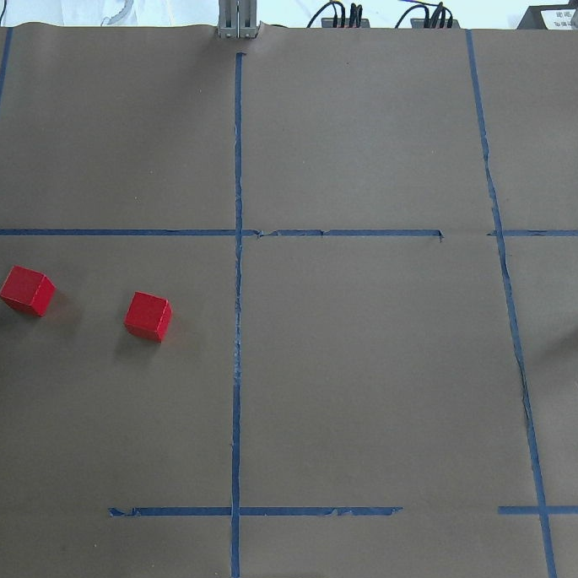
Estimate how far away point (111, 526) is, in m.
0.75
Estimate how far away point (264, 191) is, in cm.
92.6
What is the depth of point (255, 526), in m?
0.75
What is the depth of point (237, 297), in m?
0.86
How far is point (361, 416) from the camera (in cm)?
79.8
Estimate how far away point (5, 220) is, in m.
0.90
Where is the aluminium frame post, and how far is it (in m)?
(237, 18), 0.992 m
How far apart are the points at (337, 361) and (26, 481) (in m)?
0.44
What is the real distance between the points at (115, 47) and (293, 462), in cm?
75.5
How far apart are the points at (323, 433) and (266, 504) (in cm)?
11.9
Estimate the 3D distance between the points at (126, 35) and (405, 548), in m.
0.93
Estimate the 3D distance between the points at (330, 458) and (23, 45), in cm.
85.2
